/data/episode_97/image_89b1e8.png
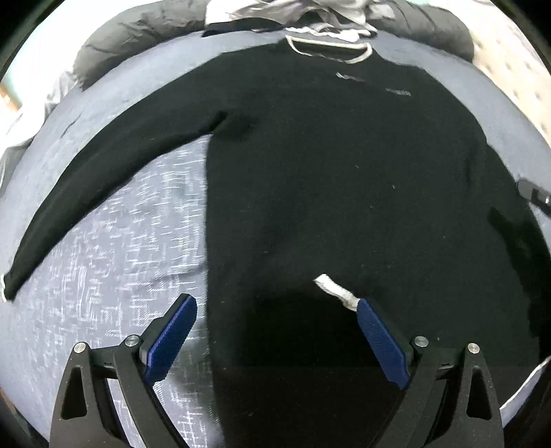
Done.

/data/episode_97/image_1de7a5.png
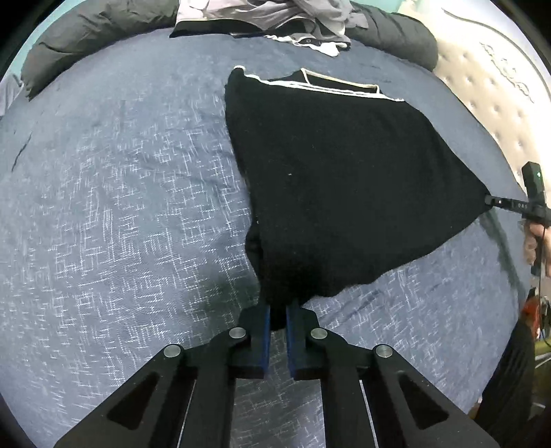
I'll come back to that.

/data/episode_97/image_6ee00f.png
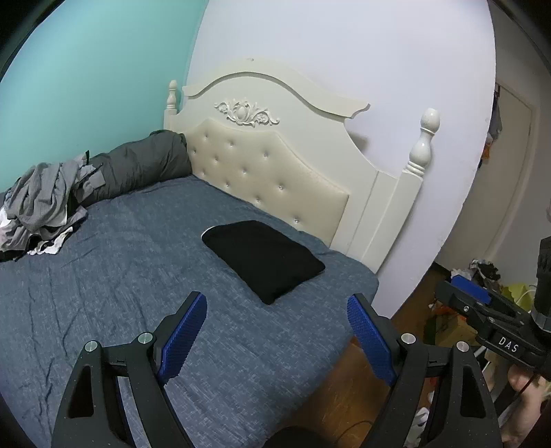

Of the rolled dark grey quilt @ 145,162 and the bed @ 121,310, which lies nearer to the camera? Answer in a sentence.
The closer one is the bed.
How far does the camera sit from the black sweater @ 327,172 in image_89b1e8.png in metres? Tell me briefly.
Maybe 0.149m.
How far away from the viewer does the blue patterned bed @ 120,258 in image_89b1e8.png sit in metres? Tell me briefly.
0.139m, roughly.
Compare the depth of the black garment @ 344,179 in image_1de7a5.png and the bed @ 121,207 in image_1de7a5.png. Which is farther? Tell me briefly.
The black garment, by depth.
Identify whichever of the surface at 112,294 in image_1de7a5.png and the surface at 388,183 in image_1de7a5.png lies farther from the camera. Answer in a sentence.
It would be the surface at 388,183 in image_1de7a5.png.
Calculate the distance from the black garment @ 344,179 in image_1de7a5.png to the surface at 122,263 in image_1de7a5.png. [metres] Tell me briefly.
roughly 0.215m
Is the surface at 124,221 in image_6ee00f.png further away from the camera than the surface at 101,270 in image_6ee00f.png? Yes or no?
yes
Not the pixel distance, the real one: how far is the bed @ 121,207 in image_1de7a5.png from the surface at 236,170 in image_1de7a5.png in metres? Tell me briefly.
0.113m
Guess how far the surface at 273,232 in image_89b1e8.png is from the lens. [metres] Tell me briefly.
Around 0.134m.
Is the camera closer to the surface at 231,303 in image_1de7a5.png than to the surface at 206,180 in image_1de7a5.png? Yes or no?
yes
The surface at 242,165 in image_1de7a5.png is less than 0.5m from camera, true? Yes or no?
yes
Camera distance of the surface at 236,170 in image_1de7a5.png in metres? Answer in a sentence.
I'd say 0.190m.
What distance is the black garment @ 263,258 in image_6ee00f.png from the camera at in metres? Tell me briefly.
Approximately 0.587m.
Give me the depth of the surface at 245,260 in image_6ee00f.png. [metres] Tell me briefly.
Around 0.582m.
